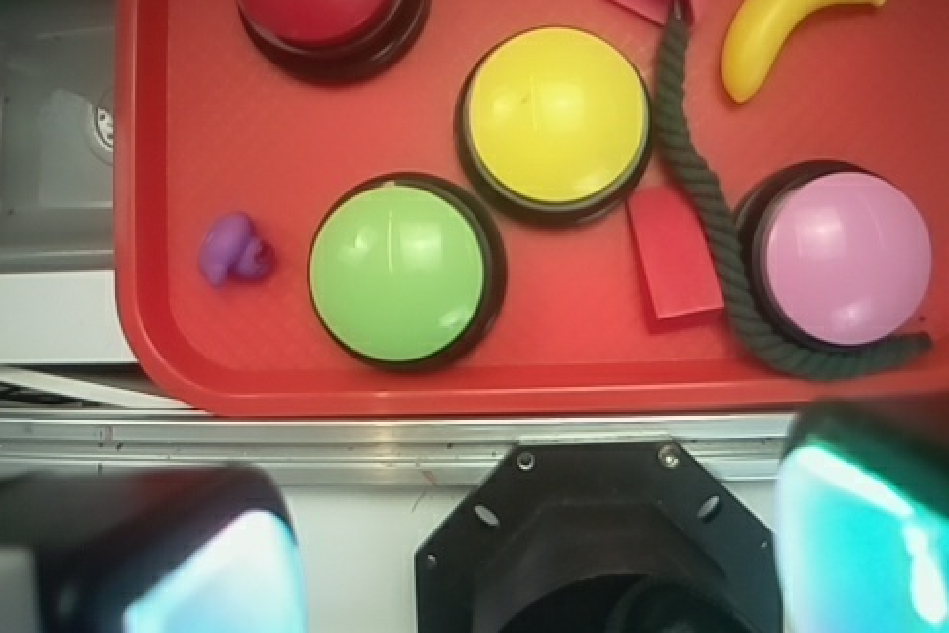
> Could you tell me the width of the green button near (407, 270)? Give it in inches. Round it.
3 inches
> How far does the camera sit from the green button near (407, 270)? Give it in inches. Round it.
10 inches
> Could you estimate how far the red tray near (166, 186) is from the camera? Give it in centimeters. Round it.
29 centimeters
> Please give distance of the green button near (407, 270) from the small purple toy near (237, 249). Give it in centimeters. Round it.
7 centimeters
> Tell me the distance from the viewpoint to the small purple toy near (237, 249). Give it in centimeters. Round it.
26 centimeters
